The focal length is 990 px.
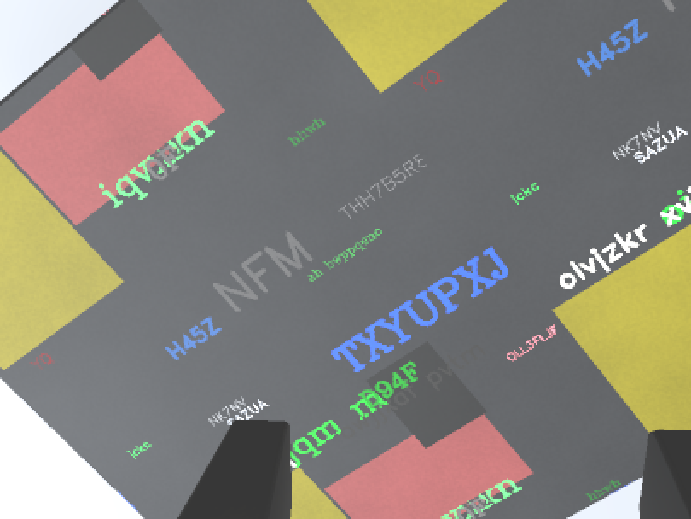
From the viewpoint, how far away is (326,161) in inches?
7.69

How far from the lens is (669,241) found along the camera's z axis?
0.197m

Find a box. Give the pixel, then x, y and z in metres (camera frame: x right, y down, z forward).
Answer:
[459,168], at (0.022, -0.018, 0.194)

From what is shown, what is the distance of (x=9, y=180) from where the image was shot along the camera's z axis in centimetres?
20.3

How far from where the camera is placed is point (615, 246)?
0.198 m

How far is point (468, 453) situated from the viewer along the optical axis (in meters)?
0.223

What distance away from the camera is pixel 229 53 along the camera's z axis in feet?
0.615
